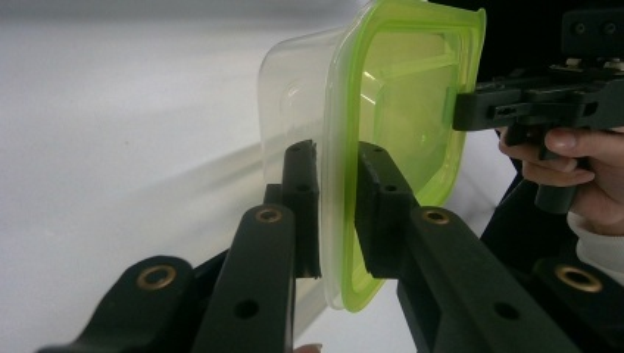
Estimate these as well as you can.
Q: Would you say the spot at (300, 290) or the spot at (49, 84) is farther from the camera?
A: It would be the spot at (300, 290).
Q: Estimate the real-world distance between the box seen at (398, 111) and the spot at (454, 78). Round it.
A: It comes to 4 cm.
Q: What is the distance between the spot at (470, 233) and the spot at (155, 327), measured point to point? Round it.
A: I'd say 6 cm.
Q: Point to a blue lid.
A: I can't answer that: there isn't a blue lid in the photo.
